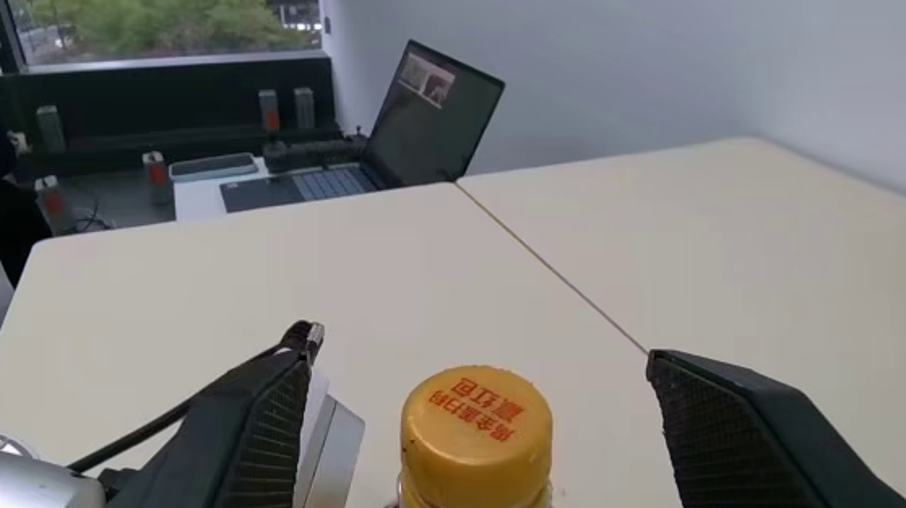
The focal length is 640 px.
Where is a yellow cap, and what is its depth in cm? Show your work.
Position in the image: (474, 422)
Edges: (403, 457), (549, 457)
Apparent size = 549 - 403 = 146 px
Physical size: about 2.5 cm
Distance = focal length * physical size / apparent size = 640 * 2.5 / 146 = 11.0 cm
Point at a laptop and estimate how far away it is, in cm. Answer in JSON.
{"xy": [439, 107], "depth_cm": 91.3}
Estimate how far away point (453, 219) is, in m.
0.566
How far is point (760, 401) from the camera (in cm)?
7.6
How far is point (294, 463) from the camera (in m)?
0.092
